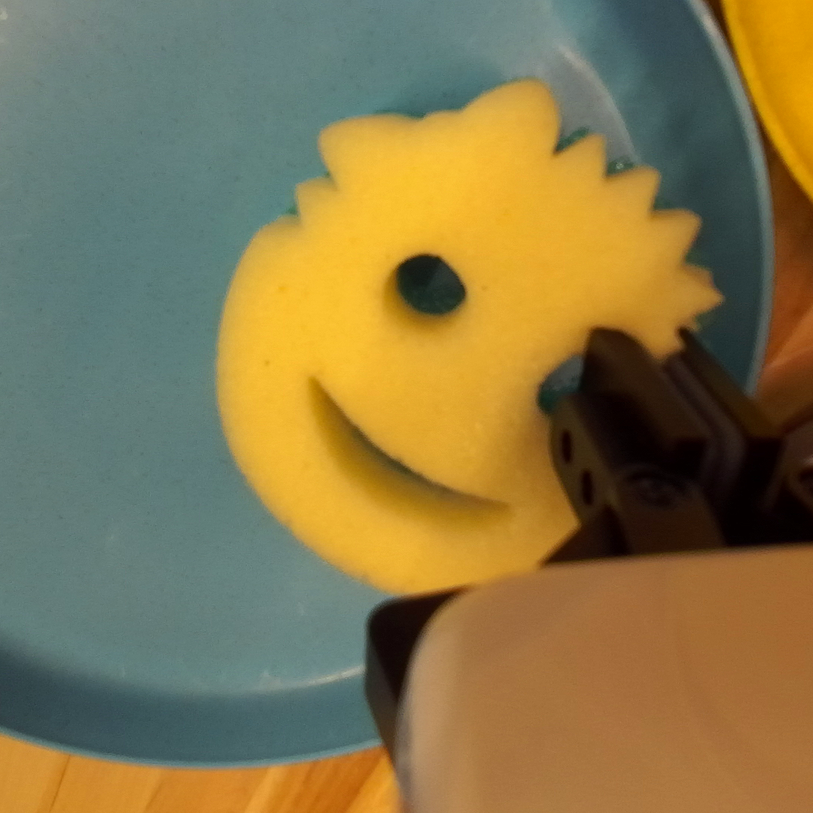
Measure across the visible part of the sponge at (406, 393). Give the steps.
Real span ≈ 9.4 cm
Endpoints: (309, 547), (564, 147)
Span in the image = √((564 - 309)² + (547 - 147)²) = 474 px
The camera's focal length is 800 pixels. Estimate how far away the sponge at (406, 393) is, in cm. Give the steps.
Distance = focal length × real span / span in the image = 800 × 9.4 / 474 = 15.9 cm
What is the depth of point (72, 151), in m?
0.18
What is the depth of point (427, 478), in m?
0.16
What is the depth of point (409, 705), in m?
0.07
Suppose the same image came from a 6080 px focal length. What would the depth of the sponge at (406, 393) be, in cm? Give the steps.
Distance = focal length × real span / span in the image = 6080 × 9.4 / 474 = 120.6 cm
